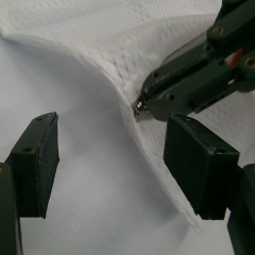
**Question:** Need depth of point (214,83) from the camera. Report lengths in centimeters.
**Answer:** 11.4 centimeters

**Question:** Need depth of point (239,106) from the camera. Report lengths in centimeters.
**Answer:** 23.5 centimeters

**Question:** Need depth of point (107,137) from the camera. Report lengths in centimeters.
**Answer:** 15.6 centimeters

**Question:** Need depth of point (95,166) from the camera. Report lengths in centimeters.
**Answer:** 14.5 centimeters

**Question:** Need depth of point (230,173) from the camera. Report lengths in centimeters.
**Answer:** 7.5 centimeters

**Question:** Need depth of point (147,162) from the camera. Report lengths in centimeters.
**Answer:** 16.0 centimeters

